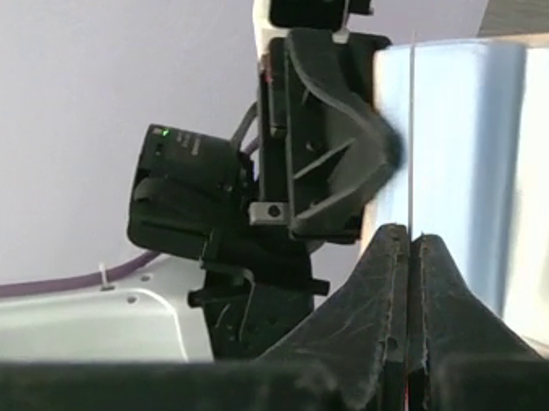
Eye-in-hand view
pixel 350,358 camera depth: 8.1 centimeters
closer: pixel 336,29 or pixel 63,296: pixel 336,29
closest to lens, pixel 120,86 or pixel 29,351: pixel 29,351
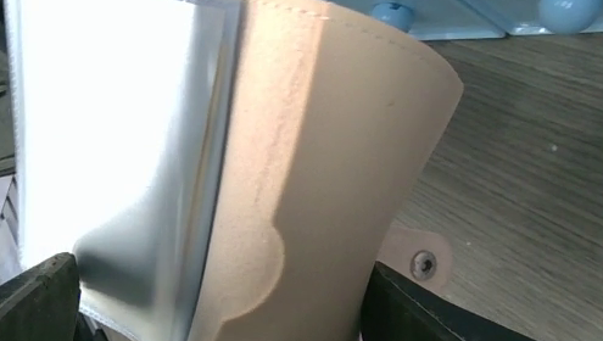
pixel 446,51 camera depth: 27.7 centimeters
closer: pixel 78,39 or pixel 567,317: pixel 78,39
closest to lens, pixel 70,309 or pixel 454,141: pixel 70,309
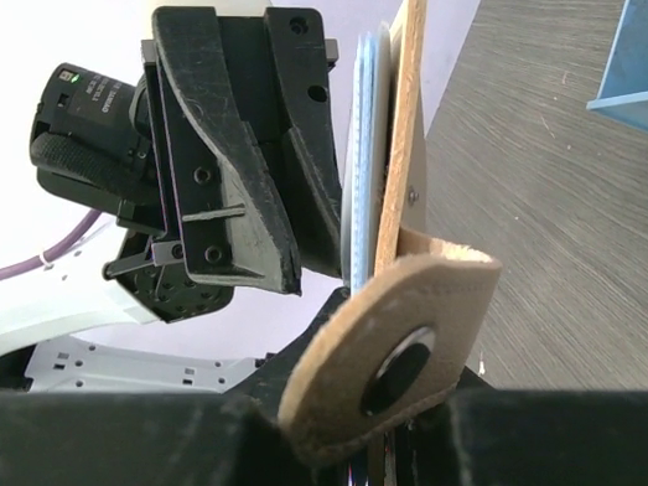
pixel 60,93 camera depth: 26.9 centimeters
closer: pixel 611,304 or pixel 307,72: pixel 307,72
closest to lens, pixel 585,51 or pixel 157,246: pixel 157,246
